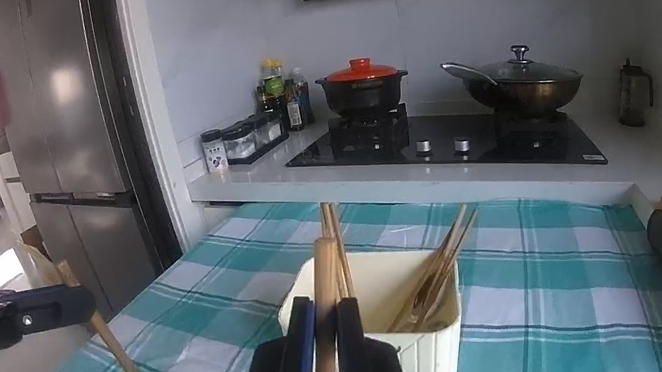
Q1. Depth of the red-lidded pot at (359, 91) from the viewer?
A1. 0.950 metres.

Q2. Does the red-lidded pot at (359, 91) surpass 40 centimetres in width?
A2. No.

